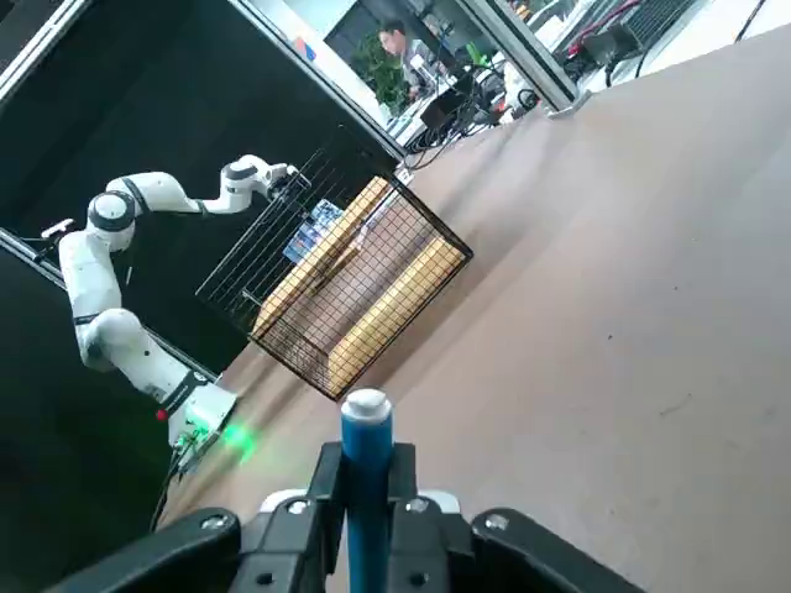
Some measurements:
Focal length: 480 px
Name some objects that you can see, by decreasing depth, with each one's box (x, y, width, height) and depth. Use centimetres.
yellow wooden block: [328, 237, 134, 157]; 70.0 cm
yellow wooden block: [253, 177, 136, 158]; 64.5 cm

